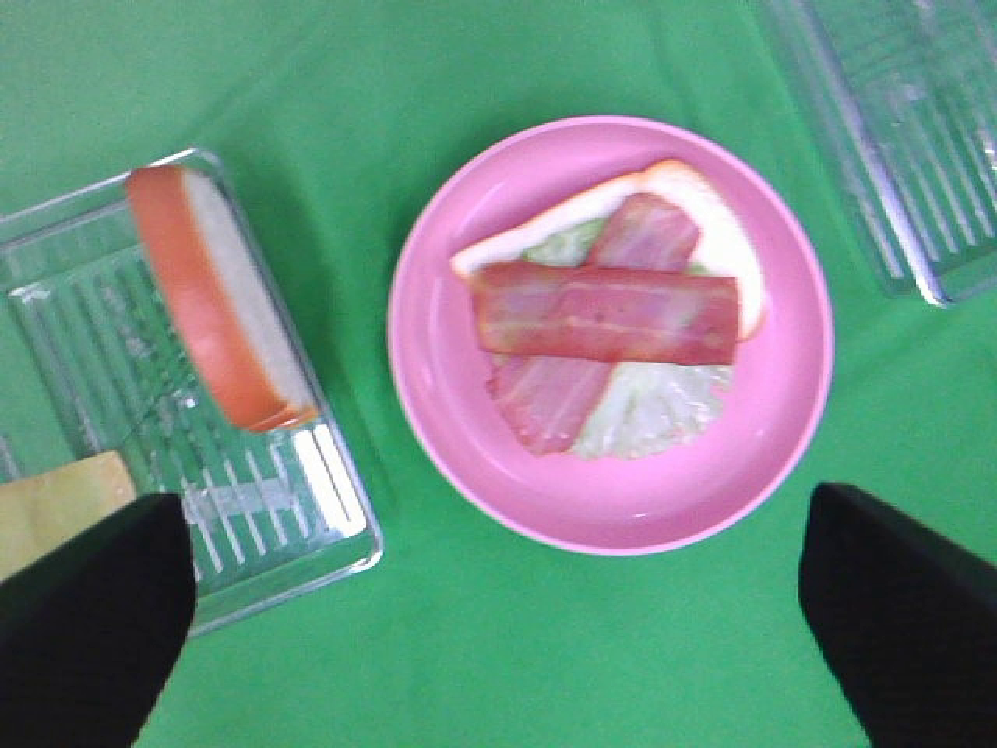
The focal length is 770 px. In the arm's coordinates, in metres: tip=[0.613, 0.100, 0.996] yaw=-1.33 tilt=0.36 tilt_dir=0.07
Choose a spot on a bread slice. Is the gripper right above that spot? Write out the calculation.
Bread slice: pixel (212, 287)
Spot straight below the gripper: (450, 402)
Error right in the picture: about -0.079 m
Error up in the picture: about 0.045 m
Picture right, in the arm's axes = (cos(yaw), sin(yaw)) = (cos(-1.33), sin(-1.33)) = (0.238, -0.971)
Picture up, in the arm's axes = (-sin(yaw), cos(yaw)) = (0.971, 0.238)
Move = error right * picture right + error up * picture up = -0.079 * (0.238, -0.971) + 0.045 * (0.971, 0.238) = (0.025, 0.087) m
Target = tip + move = (0.613, 0.100) + (0.025, 0.087) = (0.638, 0.187) m
Distance to move = sqrt(0.025^2 + 0.087^2) = 0.091 m
Lined up (within 0.02 m)? 0.091 >= 0.02, so no
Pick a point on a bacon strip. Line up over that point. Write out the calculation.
Bacon strip: pixel (535, 310)
Spot straight below the gripper: (450, 402)
Error right in the picture: about 0.038 m
Error up in the picture: about 0.044 m
Picture right, in the arm's axes = (cos(yaw), sin(yaw)) = (cos(-1.33), sin(-1.33)) = (0.238, -0.971)
Picture up, in the arm's axes = (-sin(yaw), cos(yaw)) = (0.971, 0.238)
Move = error right * picture right + error up * picture up = 0.038 * (0.238, -0.971) + 0.044 * (0.971, 0.238) = (0.052, -0.026) m
Target = tip + move = (0.613, 0.100) + (0.052, -0.026) = (0.665, 0.074) m
Distance to move = sqrt(0.052^2 + (-0.026)^2) = 0.058 m
Lined up already (within 0.02 m)? 0.058 >= 0.02, so no
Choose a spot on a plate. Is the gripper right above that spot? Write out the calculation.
Plate: pixel (662, 502)
Spot straight below the gripper: (450, 402)
Error right in the picture: about 0.105 m
Error up in the picture: about -0.047 m
Picture right, in the arm's axes = (cos(yaw), sin(yaw)) = (cos(-1.33), sin(-1.33)) = (0.238, -0.971)
Picture up, in the arm's axes = (-sin(yaw), cos(yaw)) = (0.971, 0.238)
Move = error right * picture right + error up * picture up = 0.105 * (0.238, -0.971) + (-0.047) * (0.971, 0.238) = (-0.021, -0.113) m
Target = tip + move = (0.613, 0.100) + (-0.021, -0.113) = (0.592, -0.013) m
Distance to move = sqrt((-0.021)^2 + (-0.113)^2) = 0.115 m
Lined up (within 0.02 m)? 0.115 >= 0.02, so no
